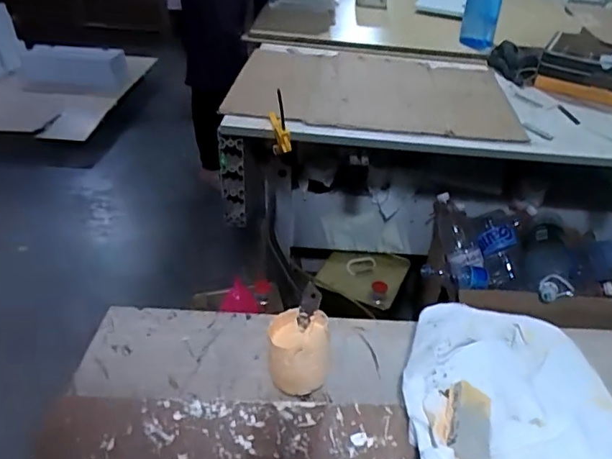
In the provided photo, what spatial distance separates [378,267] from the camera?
64.39 inches

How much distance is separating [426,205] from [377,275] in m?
0.280

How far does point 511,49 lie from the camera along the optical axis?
1.331 metres

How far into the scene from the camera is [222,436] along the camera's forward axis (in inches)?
18.70

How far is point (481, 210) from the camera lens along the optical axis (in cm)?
142.4

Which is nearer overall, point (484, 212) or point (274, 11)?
point (484, 212)

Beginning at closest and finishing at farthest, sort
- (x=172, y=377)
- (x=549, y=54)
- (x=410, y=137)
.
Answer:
(x=172, y=377) < (x=410, y=137) < (x=549, y=54)

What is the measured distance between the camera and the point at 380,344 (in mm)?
573

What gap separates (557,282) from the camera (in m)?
1.187

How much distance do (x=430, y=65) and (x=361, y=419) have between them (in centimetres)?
115.1

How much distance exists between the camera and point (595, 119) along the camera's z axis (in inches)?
46.12

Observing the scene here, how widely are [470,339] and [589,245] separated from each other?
1045 mm

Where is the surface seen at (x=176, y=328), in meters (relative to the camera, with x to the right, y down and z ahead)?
(-0.139, 0.106, 0.581)

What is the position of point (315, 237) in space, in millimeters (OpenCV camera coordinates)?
(32, 22, 1619)

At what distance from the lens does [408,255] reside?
5.405 ft

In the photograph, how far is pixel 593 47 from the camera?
52.50 inches

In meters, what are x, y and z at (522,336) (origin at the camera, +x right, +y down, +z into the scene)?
(0.236, 0.116, 0.545)

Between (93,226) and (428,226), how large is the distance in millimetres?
1713

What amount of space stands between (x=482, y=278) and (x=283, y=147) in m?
0.646

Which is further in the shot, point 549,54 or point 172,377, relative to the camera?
point 549,54

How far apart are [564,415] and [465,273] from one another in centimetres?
87.7

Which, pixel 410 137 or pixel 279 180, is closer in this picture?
pixel 410 137

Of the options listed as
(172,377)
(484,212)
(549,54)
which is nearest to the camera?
(172,377)
